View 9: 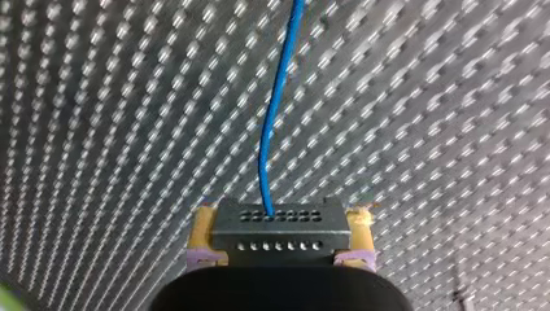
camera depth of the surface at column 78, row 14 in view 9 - 24.0 centimetres
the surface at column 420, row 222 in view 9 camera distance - 30.9 centimetres
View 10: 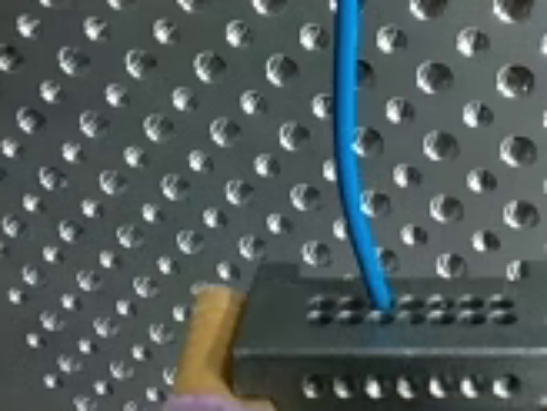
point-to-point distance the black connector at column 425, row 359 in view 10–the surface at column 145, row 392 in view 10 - 25.6 centimetres
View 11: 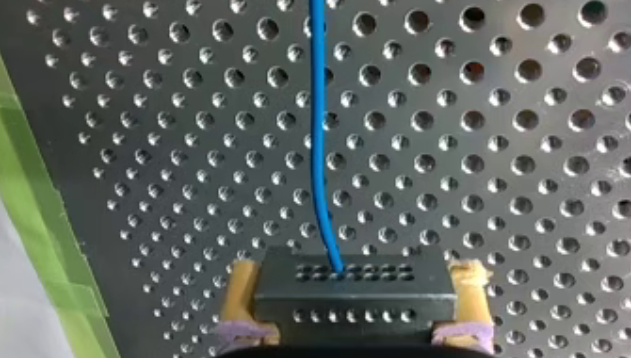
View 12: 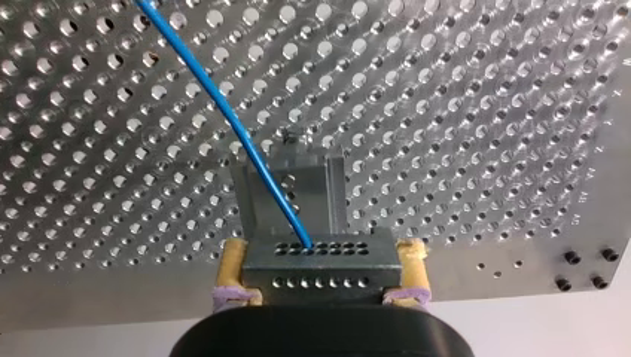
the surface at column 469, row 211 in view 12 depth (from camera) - 32.7 centimetres
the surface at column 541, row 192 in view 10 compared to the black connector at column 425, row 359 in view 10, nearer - The black connector at column 425, row 359 in view 10
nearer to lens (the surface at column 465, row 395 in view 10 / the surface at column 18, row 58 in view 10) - The surface at column 465, row 395 in view 10
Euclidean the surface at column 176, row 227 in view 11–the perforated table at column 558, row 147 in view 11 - 19.5 centimetres
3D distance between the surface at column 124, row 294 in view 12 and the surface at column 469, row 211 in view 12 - 27.2 centimetres
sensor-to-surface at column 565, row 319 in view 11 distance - 26.3 centimetres
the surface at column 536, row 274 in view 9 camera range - 32.8 centimetres
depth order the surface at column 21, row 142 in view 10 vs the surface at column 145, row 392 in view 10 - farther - The surface at column 145, row 392 in view 10
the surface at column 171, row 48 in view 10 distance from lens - 26.4 centimetres
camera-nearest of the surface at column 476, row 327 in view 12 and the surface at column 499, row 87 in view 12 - The surface at column 499, row 87 in view 12
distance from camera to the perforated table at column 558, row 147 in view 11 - 22.0 centimetres
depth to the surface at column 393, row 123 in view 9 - 25.5 centimetres
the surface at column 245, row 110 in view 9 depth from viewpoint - 26.7 centimetres
